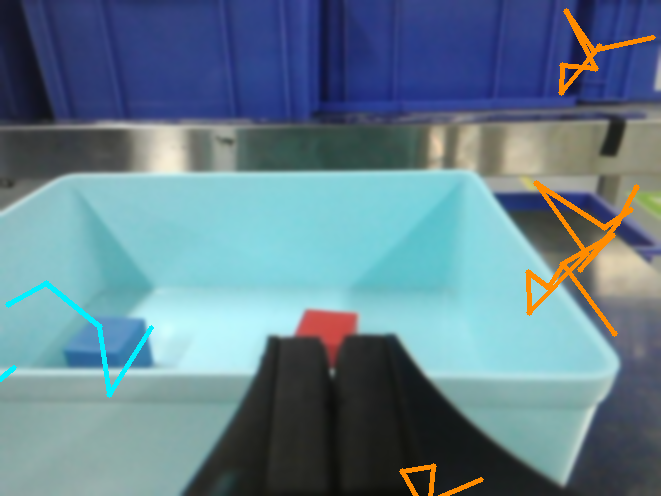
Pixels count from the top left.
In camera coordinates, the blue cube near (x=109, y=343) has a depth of 29.5 cm.
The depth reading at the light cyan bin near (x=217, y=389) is 18.0 cm.
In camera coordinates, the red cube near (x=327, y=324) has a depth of 31.6 cm.
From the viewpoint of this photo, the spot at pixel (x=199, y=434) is 19.2 cm away.
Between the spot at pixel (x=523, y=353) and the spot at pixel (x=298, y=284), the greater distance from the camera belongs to the spot at pixel (x=298, y=284).
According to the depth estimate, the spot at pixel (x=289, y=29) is 57.4 cm from the camera.
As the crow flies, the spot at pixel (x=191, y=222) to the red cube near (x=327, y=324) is 14.4 cm.
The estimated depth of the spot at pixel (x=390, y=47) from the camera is 65.9 cm.
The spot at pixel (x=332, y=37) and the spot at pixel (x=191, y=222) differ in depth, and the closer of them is the spot at pixel (x=191, y=222).
